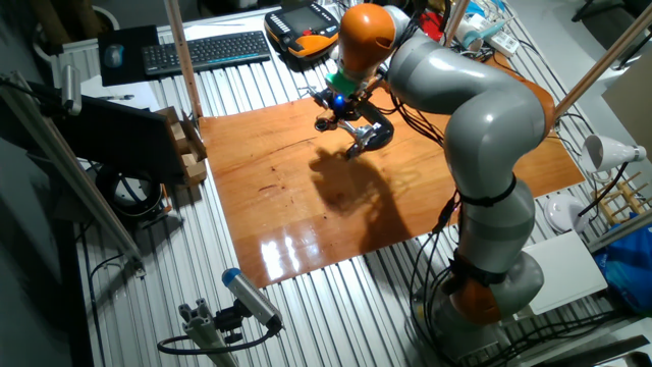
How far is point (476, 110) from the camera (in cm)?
78.3
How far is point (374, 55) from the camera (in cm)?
103.5
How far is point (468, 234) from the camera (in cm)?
93.4
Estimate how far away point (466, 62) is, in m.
0.88
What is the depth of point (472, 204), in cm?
87.5
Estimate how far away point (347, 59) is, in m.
1.07
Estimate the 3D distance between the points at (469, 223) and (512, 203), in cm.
10.7
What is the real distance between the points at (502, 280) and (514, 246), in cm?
7.9
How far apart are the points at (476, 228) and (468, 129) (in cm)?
23.0
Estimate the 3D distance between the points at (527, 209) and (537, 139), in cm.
14.1
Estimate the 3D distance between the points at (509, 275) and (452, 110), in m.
0.35
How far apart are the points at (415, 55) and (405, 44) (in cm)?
4.2
